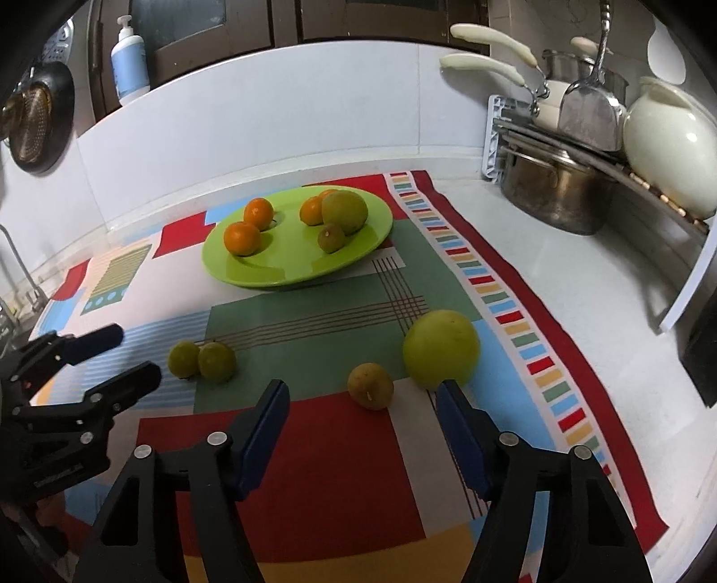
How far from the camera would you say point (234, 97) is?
279 mm

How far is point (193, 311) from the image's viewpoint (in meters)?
0.23

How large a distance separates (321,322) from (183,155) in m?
0.37

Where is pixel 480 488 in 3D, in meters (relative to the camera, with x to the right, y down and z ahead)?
(0.033, 0.051, 0.061)

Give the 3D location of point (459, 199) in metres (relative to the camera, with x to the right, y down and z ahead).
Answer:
(0.144, -0.162, 0.372)

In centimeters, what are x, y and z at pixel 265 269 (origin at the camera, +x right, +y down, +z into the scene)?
(-9.4, -3.7, 25.3)

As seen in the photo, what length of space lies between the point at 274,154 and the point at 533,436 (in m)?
0.46

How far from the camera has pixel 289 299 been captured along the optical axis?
0.23m

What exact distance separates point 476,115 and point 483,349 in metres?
0.42

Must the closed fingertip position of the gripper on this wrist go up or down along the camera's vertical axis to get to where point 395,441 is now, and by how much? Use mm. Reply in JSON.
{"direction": "down", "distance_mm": 40}

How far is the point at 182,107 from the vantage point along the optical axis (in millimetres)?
260

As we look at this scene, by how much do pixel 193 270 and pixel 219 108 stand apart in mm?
247

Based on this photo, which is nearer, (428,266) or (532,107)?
(428,266)

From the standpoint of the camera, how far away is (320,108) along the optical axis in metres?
0.33

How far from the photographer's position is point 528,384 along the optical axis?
0.529 feet

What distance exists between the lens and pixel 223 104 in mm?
282

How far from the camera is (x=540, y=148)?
264 mm

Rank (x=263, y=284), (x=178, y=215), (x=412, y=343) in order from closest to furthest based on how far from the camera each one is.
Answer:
(x=412, y=343)
(x=263, y=284)
(x=178, y=215)

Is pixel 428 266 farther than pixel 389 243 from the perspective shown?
No

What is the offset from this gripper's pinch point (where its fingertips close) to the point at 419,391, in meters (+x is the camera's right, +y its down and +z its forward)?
(0.035, 0.016, 0.037)

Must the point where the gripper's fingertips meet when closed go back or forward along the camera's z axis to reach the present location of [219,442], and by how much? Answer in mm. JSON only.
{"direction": "back", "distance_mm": 62}

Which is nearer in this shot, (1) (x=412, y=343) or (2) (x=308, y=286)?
(1) (x=412, y=343)

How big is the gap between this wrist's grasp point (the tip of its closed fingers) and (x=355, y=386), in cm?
2.5

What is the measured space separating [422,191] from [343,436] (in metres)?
0.35

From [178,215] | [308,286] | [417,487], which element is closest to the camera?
[417,487]

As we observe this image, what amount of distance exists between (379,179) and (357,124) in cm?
9.7

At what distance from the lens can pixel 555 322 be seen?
0.647ft
